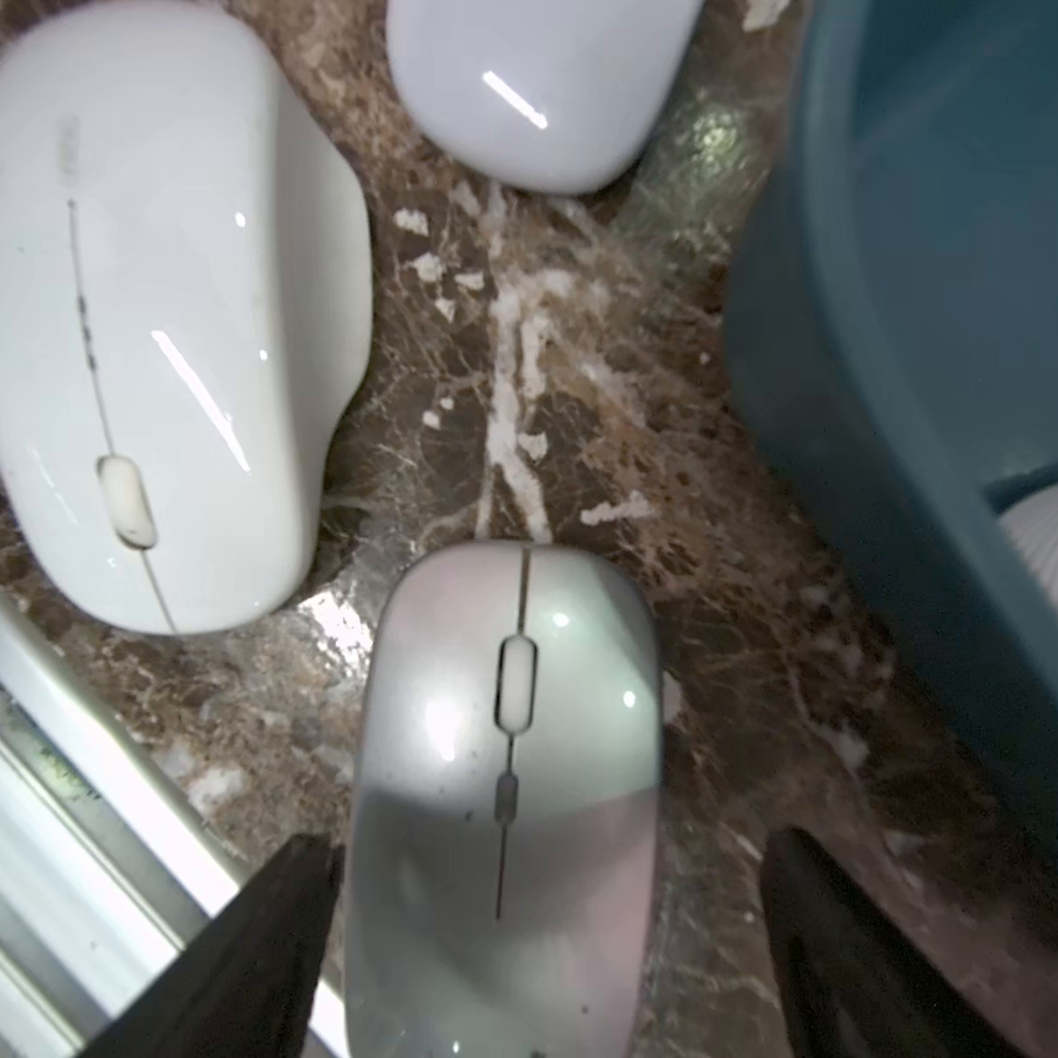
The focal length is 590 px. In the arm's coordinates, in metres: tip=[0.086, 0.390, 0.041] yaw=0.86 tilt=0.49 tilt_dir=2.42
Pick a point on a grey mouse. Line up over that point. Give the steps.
Grey mouse: pixel (503, 831)
Where the gripper would land: (544, 842)
Gap right in the image: about -0.007 m
Gap up in the image: about 0.002 m
Image right, in the arm's axes = (cos(yaw), sin(yaw)) = (cos(0.86), sin(0.86)) = (0.652, 0.758)
Image up, in the arm's axes = (-sin(yaw), cos(yaw)) = (-0.758, 0.652)
Move = gap right * image right + gap up * image up = -0.007 * (0.652, 0.758) + 0.002 * (-0.758, 0.652) = (-0.006, -0.004) m
New position = tip + move = (0.086, 0.390) + (-0.006, -0.004) = (0.080, 0.386) m
Length of the move = sqrt((-0.006)^2 + (-0.004)^2) = 0.007 m
Lined up to begin with (within 0.02 m)? 0.007 < 0.02, so yes
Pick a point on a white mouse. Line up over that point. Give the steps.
White mouse: pixel (162, 233)
Where the gripper would land: (544, 842)
Gap right in the image: about -0.061 m
Gap up in the image: about 0.094 m
Image right, in the arm's axes = (cos(yaw), sin(yaw)) = (cos(0.86), sin(0.86)) = (0.652, 0.758)
Image up, in the arm's axes = (-sin(yaw), cos(yaw)) = (-0.758, 0.652)
Move = gap right * image right + gap up * image up = -0.061 * (0.652, 0.758) + 0.094 * (-0.758, 0.652) = (-0.111, 0.015) m
New position = tip + move = (0.086, 0.390) + (-0.111, 0.015) = (-0.025, 0.405) m
Length of the move = sqrt((-0.111)^2 + 0.015^2) = 0.112 m
Lined up to begin with (within 0.02 m)? 0.112 >= 0.02, so no
